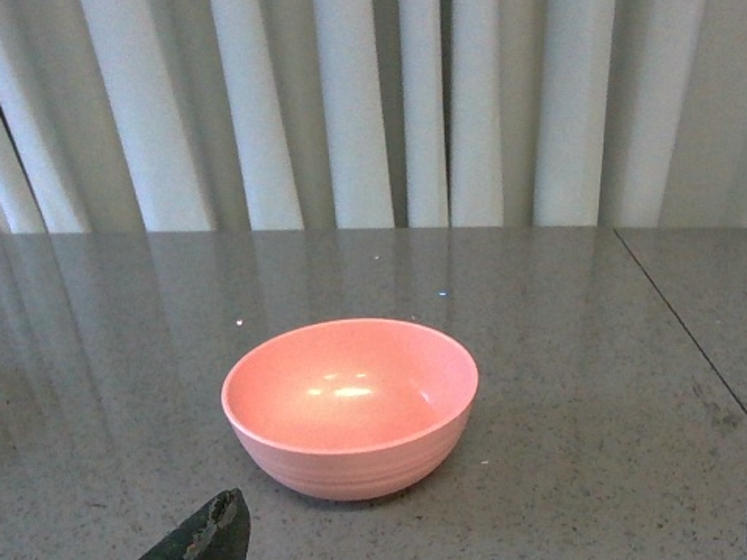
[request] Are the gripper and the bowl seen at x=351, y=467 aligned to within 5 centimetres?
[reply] No
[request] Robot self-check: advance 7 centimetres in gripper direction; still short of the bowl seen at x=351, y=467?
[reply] Yes
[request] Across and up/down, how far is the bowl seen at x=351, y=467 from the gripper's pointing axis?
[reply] Left: 4.4 centimetres, then down: 11.3 centimetres
